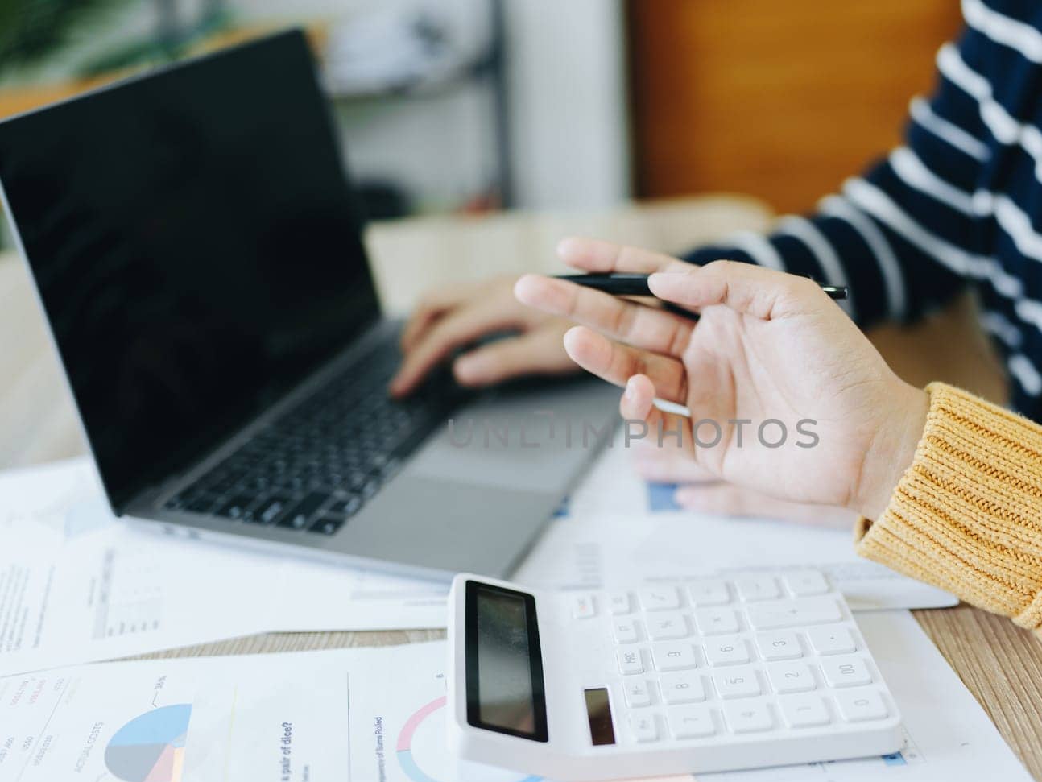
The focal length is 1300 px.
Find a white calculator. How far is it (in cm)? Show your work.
Location: (664, 679)
Edge pixels: (452, 676), (885, 683)
Span in the image = sqrt((885 - 452)**2 + (683 - 676)**2) = 433 px
True span ~ 14.5 cm
Depth = focal length * true span / span in the image = 1300 * 14.5 / 433 = 43.5 cm
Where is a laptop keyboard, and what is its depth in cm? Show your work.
Location: (323, 451)
Edge pixels: (166, 508), (449, 379)
Span in the image = sqrt((449 - 166)**2 + (508 - 379)**2) = 311 px
True span ~ 14.0 cm
Depth = focal length * true span / span in the image = 1300 * 14.0 / 311 = 58.5 cm
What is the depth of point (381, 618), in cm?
48.8
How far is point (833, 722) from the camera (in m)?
0.422
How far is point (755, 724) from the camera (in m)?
0.421
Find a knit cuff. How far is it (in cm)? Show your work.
Location: (982, 505)
Edge pixels: (937, 585), (1027, 420)
Span in the image = sqrt((1027 - 937)**2 + (585 - 420)**2) = 188 px
True span ~ 6.9 cm
Depth = focal length * true span / span in the image = 1300 * 6.9 / 188 = 47.7 cm
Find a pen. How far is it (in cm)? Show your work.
Location: (641, 285)
Edge pixels: (556, 275), (847, 292)
Span in the image = sqrt((847 - 556)**2 + (292 - 275)**2) = 291 px
True span ~ 11.8 cm
Depth = focal length * true span / span in the image = 1300 * 11.8 / 291 = 52.7 cm
